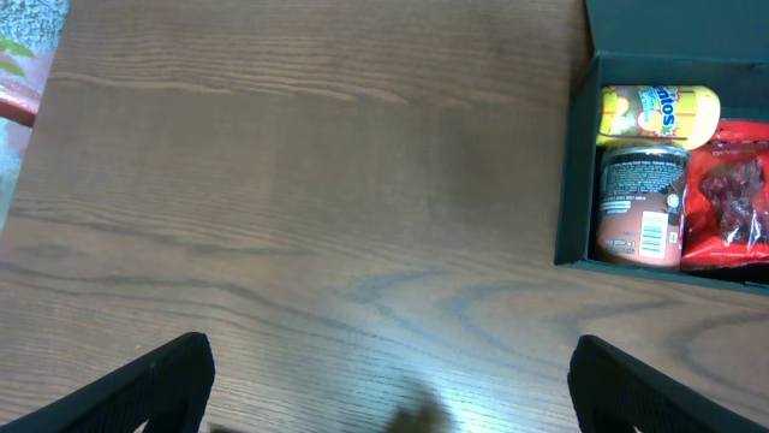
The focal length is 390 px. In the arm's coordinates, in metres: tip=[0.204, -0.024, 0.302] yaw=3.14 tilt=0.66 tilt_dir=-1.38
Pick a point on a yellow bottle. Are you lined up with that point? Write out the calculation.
Yellow bottle: at (666, 114)
Where the gripper would land if lowered straight down: (430, 306)
Error right in the image ≈ 0.208 m
Error up in the image ≈ 0.167 m
Image right, in the arm's axes = (cos(yaw), sin(yaw)) = (cos(3.14), sin(3.14)) = (-1.000, 0.002)
Image up, in the arm's axes = (-sin(yaw), cos(yaw)) = (-0.002, -1.000)
Move = error right × image right + error up × image up = 0.208 × (-1.000, 0.002) + 0.167 × (-0.002, -1.000) = (-0.208, -0.167) m
New position = tip + move = (0.204, -0.024) + (-0.208, -0.167) = (-0.004, -0.191) m
Distance to move = √((-0.208)² + (-0.167)²) = 0.267 m
Lined up (within 0.02 m)? 0.267 ≥ 0.02, so no
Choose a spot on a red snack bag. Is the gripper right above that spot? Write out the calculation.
Red snack bag: at (727, 185)
Where the gripper would land if lowered straight down: (430, 306)
Error right in the image ≈ 0.258 m
Error up in the image ≈ 0.106 m
Image right, in the arm's axes = (cos(yaw), sin(yaw)) = (cos(3.14), sin(3.14)) = (-1.000, 0.002)
Image up, in the arm's axes = (-sin(yaw), cos(yaw)) = (-0.002, -1.000)
Move = error right × image right + error up × image up = 0.258 × (-1.000, 0.002) + 0.106 × (-0.002, -1.000) = (-0.258, -0.105) m
New position = tip + move = (0.204, -0.024) + (-0.258, -0.105) = (-0.054, -0.129) m
Distance to move = √((-0.258)² + (-0.105)²) = 0.279 m
Lined up (within 0.02 m)? 0.279 ≥ 0.02, so no
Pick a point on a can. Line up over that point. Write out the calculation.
Can: at (639, 233)
Where the gripper would land if lowered straight down: (430, 306)
Error right in the image ≈ 0.172 m
Error up in the image ≈ 0.062 m
Image right, in the arm's axes = (cos(yaw), sin(yaw)) = (cos(3.14), sin(3.14)) = (-1.000, 0.002)
Image up, in the arm's axes = (-sin(yaw), cos(yaw)) = (-0.002, -1.000)
Move = error right × image right + error up × image up = 0.172 × (-1.000, 0.002) + 0.062 × (-0.002, -1.000) = (-0.172, -0.062) m
New position = tip + move = (0.204, -0.024) + (-0.172, -0.062) = (0.032, -0.086) m
Distance to move = √((-0.172)² + (-0.062)²) = 0.183 m
Lined up before moving (within 0.02 m)? 0.183 ≥ 0.02, so no
